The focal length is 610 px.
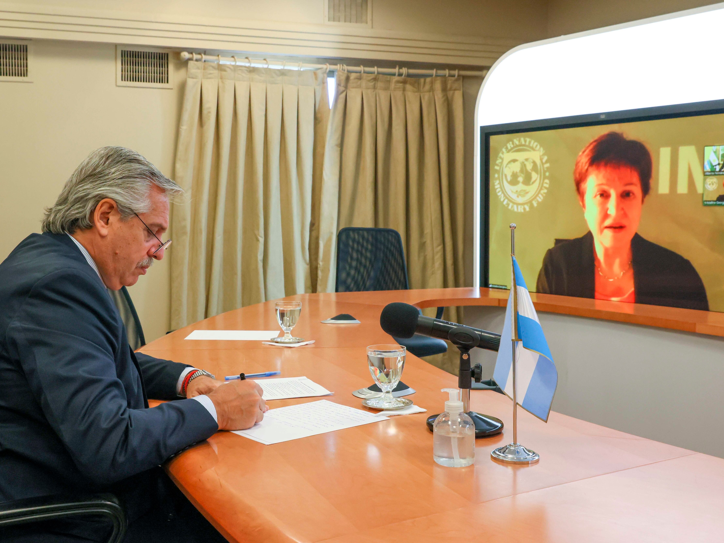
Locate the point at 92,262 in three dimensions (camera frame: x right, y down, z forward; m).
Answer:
(-0.55, -0.02, 1.22)

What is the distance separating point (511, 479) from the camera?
0.91 metres

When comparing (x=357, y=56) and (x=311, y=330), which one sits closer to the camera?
(x=311, y=330)

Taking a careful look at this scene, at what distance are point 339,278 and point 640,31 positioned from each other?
2086mm

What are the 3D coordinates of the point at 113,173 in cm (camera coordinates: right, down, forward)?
(-49, -19, 120)

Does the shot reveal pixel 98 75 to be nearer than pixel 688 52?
No

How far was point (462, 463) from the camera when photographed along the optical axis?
96 cm

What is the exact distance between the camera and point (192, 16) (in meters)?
3.94

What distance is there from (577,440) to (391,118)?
364 cm

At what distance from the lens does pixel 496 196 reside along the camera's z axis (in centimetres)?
384

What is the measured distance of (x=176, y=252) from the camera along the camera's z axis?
4022mm

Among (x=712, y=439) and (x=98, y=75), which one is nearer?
(x=712, y=439)

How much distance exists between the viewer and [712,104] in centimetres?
290

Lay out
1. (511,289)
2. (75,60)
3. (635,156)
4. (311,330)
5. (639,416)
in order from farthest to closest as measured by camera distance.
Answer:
(75,60) → (635,156) → (639,416) → (311,330) → (511,289)

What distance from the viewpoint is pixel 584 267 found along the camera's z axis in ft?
11.3

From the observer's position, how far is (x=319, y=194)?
4.30 metres

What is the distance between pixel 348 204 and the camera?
14.4 feet

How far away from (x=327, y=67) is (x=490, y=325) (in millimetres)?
2124

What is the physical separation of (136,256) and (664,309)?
2592mm

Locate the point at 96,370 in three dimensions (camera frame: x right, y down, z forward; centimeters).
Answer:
(-44, 16, 99)

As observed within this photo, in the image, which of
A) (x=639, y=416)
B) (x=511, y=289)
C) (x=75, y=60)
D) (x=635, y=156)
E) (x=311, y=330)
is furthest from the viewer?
(x=75, y=60)

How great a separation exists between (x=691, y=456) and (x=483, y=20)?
4179 millimetres

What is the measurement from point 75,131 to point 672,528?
407cm
